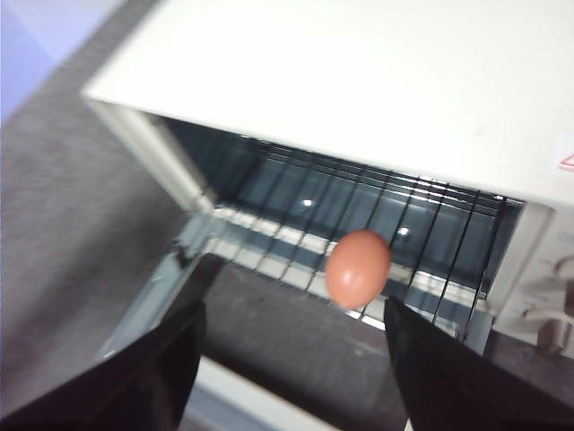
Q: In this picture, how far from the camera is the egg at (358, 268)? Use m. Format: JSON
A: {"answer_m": 0.282}
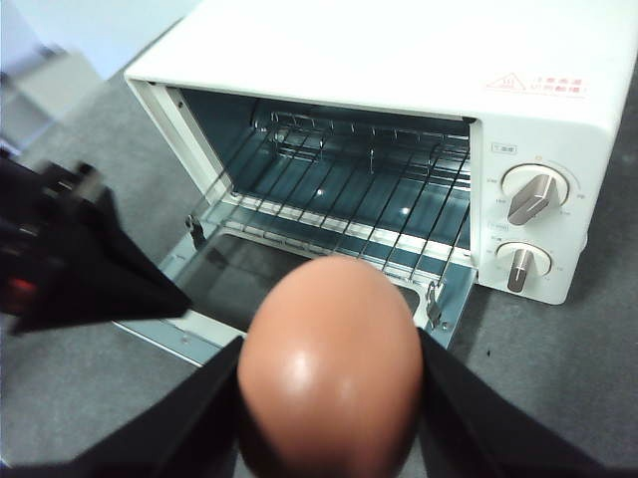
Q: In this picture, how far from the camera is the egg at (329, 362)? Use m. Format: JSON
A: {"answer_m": 0.085}
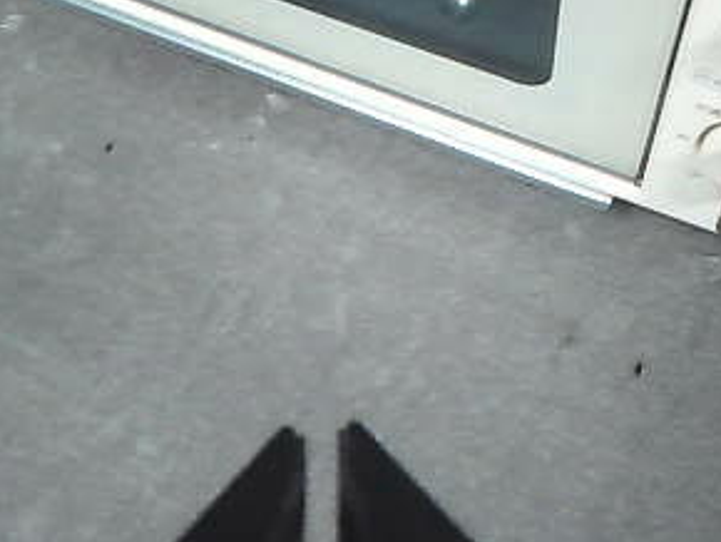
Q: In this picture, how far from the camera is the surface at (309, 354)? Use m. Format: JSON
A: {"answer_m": 0.398}
